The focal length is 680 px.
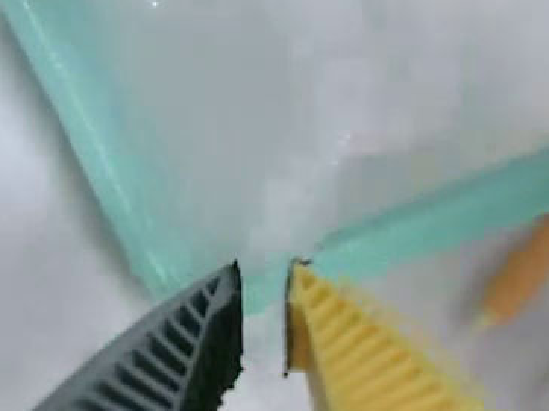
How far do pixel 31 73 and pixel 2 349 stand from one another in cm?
9.0

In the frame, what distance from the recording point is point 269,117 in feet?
0.726

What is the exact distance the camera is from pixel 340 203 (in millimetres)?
216

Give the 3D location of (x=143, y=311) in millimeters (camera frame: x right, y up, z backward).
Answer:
(-41, -34, -219)

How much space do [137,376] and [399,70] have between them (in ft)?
0.491

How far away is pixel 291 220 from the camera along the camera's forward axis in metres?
0.217

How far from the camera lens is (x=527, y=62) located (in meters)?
0.215

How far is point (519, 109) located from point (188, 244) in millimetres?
113

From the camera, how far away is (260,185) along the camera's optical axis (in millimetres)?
219

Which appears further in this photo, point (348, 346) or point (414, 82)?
point (414, 82)

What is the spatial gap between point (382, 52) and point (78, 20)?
10.3 centimetres

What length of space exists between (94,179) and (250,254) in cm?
5.7

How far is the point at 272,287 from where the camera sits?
0.698ft

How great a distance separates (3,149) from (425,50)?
142 mm

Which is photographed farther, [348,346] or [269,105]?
[269,105]

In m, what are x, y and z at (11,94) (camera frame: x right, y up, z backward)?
(-0.088, 0.037, -0.231)

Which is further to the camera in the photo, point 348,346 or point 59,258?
point 59,258

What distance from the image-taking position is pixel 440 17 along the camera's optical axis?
0.219 metres

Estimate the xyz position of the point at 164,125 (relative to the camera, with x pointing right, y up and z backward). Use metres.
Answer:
(-0.036, 0.026, -0.224)

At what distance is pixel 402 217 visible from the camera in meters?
0.191

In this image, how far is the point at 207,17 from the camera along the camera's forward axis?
0.226 meters
